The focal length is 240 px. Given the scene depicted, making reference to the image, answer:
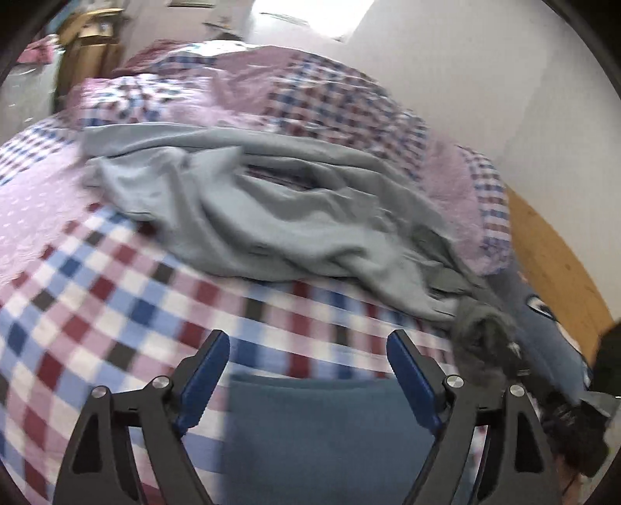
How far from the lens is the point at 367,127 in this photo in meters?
0.636

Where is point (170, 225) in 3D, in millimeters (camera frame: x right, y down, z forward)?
(-151, -49, 234)

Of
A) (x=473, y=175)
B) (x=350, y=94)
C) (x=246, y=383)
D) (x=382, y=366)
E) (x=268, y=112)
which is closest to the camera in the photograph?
(x=246, y=383)

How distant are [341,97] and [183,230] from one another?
2.019 feet

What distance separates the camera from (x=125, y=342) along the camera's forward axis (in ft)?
0.483

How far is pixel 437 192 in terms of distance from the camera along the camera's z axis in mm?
694

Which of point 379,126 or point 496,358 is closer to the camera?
point 496,358

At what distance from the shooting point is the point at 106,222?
21.0 cm

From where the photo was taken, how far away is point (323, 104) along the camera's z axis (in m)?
0.552

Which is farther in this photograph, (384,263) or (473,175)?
(473,175)

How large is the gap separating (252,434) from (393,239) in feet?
1.399

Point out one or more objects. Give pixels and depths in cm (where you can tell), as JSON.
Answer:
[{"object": "light grey garment", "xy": [271, 210]}, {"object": "darker grey garment", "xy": [481, 330], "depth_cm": 30.8}, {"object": "blue garment", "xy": [318, 435], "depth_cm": 15.3}, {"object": "wooden headboard", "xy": [551, 263]}]

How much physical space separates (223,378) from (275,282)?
127 millimetres

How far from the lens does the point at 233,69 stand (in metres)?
0.471

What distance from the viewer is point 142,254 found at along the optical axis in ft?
0.688

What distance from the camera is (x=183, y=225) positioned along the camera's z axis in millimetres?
242

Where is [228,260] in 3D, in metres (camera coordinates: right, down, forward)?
(-0.082, -0.010, 0.242)

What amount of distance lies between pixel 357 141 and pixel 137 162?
57.8 cm
